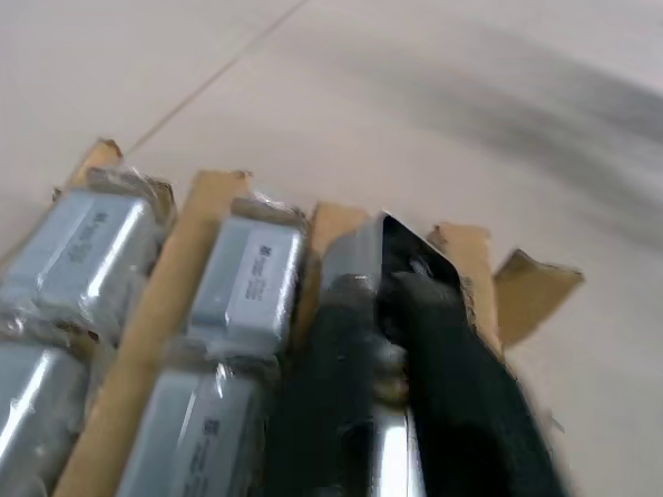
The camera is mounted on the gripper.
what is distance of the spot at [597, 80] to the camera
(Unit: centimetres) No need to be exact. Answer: approximately 32 centimetres
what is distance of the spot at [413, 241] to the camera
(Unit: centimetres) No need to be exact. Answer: approximately 12 centimetres
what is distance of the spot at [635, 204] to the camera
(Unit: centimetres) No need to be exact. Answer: approximately 23 centimetres
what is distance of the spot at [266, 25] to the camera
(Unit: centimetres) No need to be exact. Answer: approximately 29 centimetres
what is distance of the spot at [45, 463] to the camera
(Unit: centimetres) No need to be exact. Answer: approximately 10 centimetres
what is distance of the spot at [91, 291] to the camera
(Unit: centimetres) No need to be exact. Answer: approximately 12 centimetres
